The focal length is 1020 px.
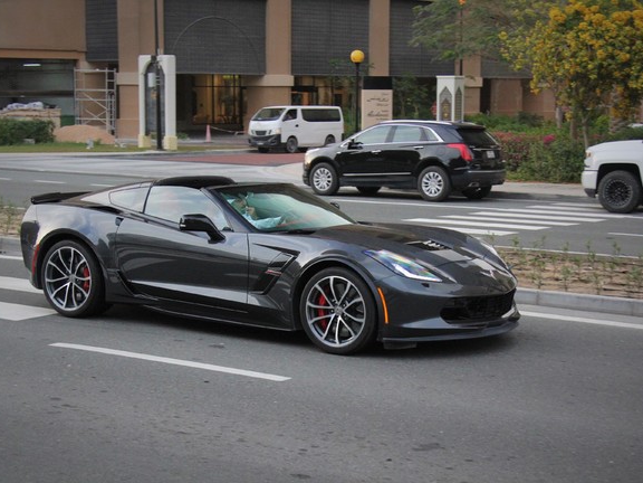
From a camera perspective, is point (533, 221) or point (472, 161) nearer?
point (533, 221)

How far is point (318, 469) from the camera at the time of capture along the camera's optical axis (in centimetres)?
544

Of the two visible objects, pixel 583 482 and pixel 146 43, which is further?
pixel 146 43

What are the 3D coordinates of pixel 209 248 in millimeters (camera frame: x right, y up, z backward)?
(-938, -61, -8560)

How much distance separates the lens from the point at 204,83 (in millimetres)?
59392

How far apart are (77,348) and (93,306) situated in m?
1.04

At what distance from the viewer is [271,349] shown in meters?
8.21

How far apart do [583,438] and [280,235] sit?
327cm

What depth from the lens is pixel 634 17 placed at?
23.8 metres

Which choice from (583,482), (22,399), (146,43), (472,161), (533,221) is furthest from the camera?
(146,43)

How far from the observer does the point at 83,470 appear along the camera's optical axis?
17.8 ft

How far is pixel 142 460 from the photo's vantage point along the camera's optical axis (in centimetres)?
557

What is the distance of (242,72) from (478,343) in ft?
156

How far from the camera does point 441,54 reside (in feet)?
155

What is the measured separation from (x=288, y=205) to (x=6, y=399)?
3.24 meters

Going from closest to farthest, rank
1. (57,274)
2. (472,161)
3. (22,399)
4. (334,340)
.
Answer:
(22,399)
(334,340)
(57,274)
(472,161)

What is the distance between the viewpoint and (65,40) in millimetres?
53593

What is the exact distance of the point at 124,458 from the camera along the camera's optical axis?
5.59m

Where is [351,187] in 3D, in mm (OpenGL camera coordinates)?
(693, 1269, -24026)

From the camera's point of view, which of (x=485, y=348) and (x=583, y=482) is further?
(x=485, y=348)

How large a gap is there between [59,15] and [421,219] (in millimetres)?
40147

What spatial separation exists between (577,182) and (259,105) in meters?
32.3

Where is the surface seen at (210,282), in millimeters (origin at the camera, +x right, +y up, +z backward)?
(-924, -339, -8513)
